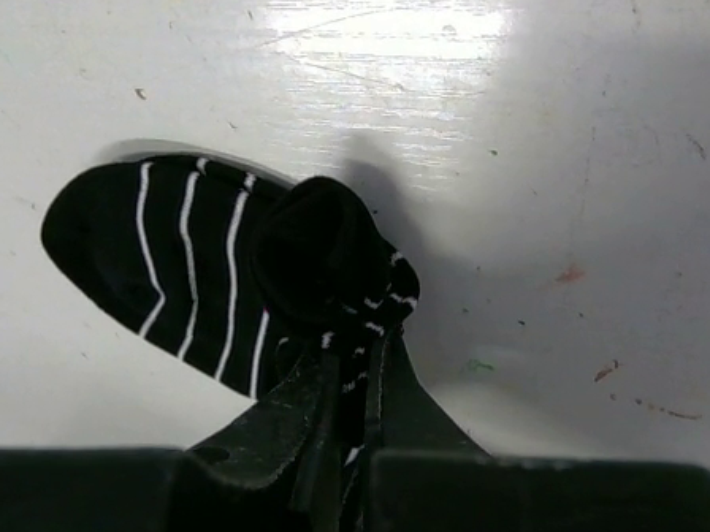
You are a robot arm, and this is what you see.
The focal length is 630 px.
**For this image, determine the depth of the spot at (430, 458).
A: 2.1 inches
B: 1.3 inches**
B

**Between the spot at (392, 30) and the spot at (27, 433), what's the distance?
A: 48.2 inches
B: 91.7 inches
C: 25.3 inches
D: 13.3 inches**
D

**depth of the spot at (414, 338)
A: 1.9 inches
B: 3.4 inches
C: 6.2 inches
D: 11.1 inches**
C

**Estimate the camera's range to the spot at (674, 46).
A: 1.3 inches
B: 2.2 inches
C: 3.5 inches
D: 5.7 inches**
C

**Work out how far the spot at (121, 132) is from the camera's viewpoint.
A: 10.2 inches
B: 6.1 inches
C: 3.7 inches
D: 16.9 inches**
B

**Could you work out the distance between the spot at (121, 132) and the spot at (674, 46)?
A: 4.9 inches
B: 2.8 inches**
A

